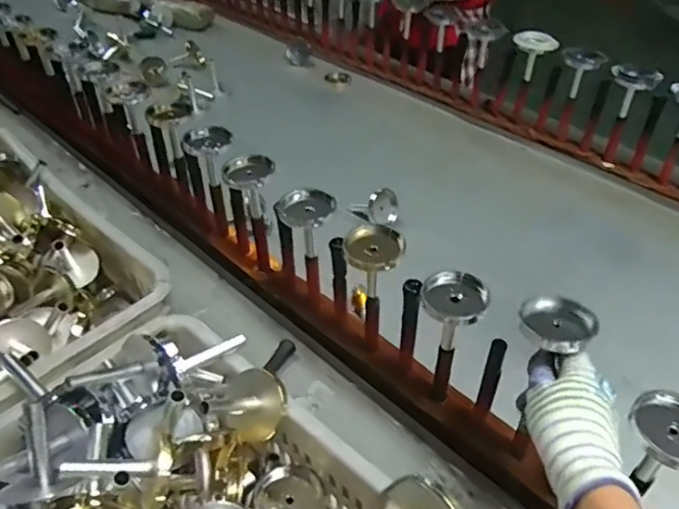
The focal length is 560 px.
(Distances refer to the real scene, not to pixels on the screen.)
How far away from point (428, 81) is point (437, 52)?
2.85 inches

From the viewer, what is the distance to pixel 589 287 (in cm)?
82.9

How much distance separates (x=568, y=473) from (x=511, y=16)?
2169 mm

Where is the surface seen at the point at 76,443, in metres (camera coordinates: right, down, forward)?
(-0.225, 0.162, 0.494)

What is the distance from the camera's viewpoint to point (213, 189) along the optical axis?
0.819 metres

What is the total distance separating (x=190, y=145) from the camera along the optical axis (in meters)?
0.784

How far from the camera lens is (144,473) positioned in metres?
0.453

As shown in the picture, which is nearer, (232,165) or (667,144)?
(232,165)

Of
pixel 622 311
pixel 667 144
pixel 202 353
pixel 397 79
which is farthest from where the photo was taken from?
pixel 397 79

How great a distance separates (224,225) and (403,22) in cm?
66.8

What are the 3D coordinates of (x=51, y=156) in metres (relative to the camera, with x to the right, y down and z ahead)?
(-0.590, -0.201, 1.188)

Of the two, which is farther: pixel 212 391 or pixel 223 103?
pixel 223 103

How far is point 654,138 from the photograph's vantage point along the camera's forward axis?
93.4 cm

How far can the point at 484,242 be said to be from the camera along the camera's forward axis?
0.931m

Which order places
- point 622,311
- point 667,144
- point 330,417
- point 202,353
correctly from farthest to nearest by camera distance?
1. point 667,144
2. point 622,311
3. point 330,417
4. point 202,353

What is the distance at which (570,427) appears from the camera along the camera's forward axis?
0.384m

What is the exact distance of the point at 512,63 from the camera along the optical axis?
3.528 ft

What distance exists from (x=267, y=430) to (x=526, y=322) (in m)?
0.256

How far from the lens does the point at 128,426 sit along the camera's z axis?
0.503m

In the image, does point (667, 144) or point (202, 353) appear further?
point (667, 144)

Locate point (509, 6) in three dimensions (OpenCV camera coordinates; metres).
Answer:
(0.663, -0.972, 2.150)

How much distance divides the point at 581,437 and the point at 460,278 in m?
0.201

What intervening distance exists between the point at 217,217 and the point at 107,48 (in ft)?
3.300
